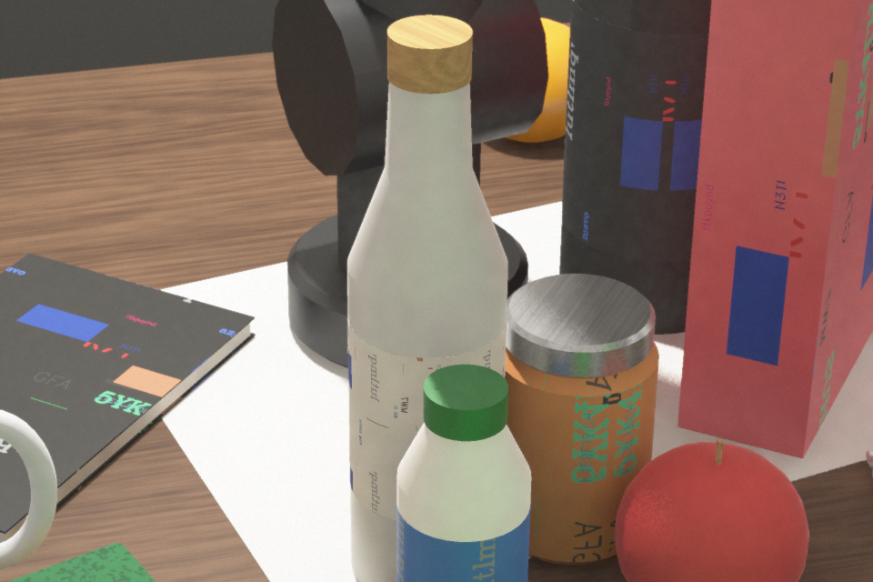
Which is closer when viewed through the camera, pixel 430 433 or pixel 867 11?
pixel 430 433

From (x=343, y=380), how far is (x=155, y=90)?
13.35 inches

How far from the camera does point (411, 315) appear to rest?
2.527 feet

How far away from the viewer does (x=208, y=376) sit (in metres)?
0.980

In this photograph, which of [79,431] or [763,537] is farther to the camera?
[79,431]

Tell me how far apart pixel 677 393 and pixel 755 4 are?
0.209 metres

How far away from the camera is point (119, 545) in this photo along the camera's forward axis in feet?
2.655

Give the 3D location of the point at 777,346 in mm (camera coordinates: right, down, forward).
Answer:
(145, 24, 906)

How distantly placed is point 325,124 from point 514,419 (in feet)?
0.600

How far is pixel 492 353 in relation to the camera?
0.792 m

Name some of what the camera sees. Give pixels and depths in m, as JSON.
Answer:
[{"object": "book", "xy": [95, 367], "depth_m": 0.967}, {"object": "bottle", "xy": [464, 485], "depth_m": 0.746}]

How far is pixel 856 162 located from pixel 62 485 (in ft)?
1.177

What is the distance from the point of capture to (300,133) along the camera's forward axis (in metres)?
0.968

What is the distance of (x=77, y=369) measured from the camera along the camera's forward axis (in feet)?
3.166

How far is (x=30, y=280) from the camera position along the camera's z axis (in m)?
1.035

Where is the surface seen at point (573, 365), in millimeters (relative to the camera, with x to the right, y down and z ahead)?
(52, 28, 809)

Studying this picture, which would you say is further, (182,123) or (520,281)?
(182,123)

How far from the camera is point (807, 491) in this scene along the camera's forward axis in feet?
2.976
